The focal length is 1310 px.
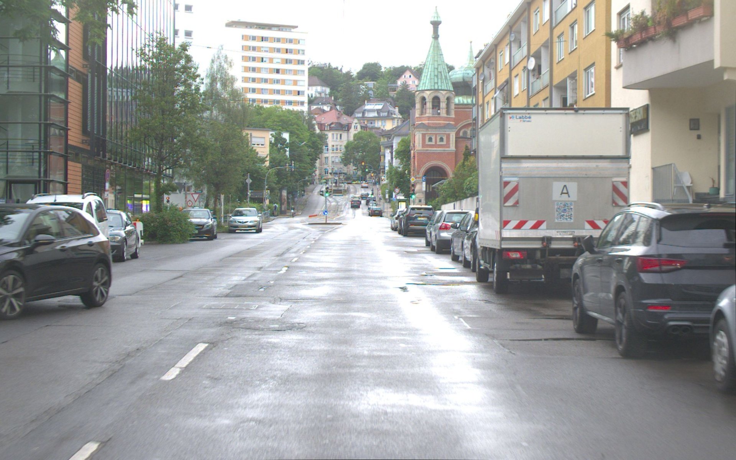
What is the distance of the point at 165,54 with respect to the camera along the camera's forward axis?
55282mm

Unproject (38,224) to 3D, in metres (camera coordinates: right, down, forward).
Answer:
(-4.49, -0.01, 17.99)

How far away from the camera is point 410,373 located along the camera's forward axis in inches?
472

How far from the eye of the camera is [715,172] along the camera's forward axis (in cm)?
3309

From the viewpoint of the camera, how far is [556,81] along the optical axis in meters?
75.5

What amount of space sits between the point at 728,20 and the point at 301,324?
1493 cm

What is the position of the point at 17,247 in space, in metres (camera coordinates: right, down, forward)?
(-4.36, 0.27, 16.47)

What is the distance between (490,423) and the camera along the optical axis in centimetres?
929

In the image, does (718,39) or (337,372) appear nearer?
(337,372)

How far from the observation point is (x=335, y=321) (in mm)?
16969

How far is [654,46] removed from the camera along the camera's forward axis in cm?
3180

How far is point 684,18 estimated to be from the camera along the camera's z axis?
29.4 metres

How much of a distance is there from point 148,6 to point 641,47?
14197 mm

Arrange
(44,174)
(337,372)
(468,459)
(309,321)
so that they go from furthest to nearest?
1. (44,174)
2. (309,321)
3. (337,372)
4. (468,459)

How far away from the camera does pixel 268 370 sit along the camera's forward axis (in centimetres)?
1200

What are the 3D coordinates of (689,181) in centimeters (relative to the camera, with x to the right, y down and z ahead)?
(760, -104, 3085)

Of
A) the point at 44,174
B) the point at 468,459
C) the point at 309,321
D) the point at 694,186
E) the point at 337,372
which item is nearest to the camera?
the point at 468,459

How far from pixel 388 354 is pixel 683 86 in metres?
22.0

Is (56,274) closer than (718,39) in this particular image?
Yes

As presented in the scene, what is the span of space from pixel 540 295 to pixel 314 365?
9969mm

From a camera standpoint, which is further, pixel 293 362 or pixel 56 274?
pixel 56 274

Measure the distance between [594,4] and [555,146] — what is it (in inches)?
1604

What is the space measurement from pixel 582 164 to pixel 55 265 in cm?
885
